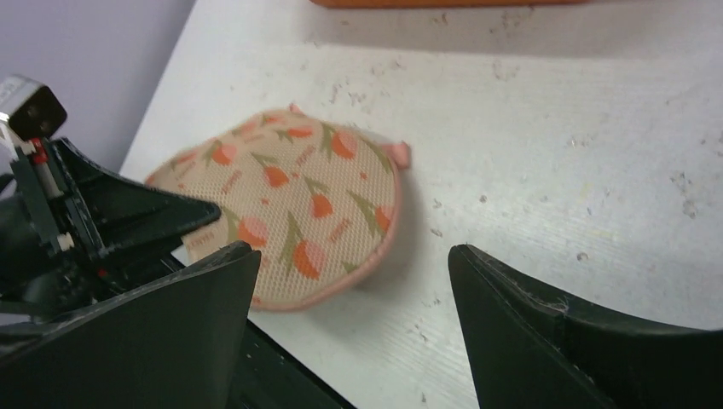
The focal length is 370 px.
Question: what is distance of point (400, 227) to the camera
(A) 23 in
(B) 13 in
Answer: (B) 13 in

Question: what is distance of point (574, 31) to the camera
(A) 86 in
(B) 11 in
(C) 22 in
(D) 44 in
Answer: (B) 11 in

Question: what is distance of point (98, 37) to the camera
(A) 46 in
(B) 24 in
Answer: (B) 24 in

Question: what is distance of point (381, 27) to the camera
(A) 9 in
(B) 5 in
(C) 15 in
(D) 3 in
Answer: (C) 15 in

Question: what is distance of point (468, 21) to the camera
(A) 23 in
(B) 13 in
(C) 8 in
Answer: (B) 13 in

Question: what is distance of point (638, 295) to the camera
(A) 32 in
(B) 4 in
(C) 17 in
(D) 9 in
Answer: (D) 9 in

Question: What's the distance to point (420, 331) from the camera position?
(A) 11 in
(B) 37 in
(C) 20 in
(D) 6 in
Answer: (A) 11 in

